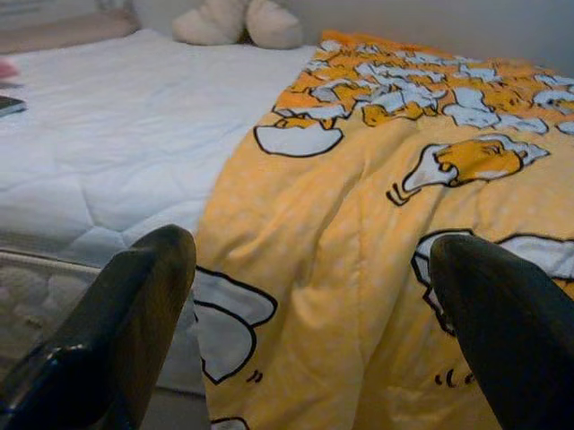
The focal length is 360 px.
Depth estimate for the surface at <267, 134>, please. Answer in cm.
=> Somewhere near 53.9 centimetres.
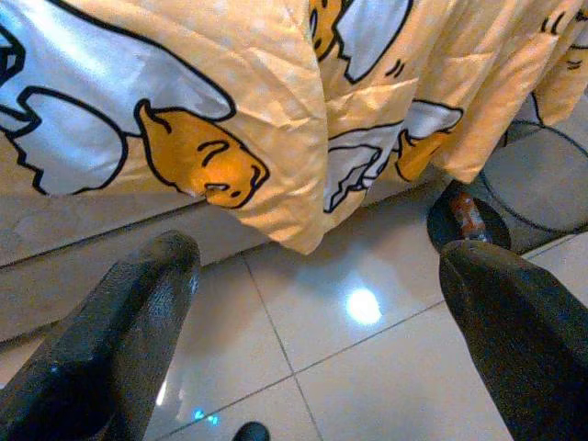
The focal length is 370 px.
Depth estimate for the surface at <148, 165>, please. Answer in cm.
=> Somewhere near 36.7 centimetres.
